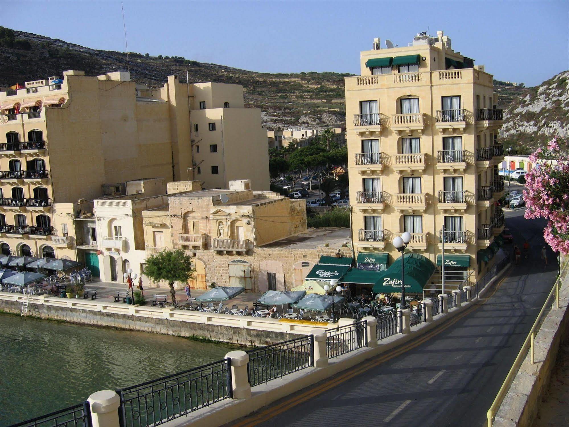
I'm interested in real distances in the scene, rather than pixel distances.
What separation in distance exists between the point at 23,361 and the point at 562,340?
1020 inches

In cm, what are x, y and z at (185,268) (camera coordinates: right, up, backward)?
(-587, -326, -3600)

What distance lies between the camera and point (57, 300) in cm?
3812

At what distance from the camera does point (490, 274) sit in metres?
32.6

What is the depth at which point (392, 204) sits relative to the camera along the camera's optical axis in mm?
33656

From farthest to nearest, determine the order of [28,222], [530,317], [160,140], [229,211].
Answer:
[160,140] → [28,222] → [229,211] → [530,317]

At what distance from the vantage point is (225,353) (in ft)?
104

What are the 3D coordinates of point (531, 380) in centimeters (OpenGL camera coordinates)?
(508, -343, -1251)

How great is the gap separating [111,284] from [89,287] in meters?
1.60

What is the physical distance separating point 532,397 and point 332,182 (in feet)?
179

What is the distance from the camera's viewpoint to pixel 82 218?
43.9 meters

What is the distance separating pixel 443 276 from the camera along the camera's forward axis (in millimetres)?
28797

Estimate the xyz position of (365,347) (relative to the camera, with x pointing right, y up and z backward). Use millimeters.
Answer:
(2387, -3922, -17797)

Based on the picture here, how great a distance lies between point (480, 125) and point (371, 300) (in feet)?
35.8

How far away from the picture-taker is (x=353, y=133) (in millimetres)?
34125

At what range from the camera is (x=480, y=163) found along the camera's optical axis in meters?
32.2

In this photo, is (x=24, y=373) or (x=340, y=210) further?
(x=340, y=210)

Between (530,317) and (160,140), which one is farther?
(160,140)

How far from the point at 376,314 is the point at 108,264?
70.3ft

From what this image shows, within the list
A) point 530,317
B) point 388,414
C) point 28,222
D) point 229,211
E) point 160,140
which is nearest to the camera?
point 388,414

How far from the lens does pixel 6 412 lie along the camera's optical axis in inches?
992

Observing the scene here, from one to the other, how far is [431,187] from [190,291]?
53.4ft

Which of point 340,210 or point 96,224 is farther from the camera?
point 340,210
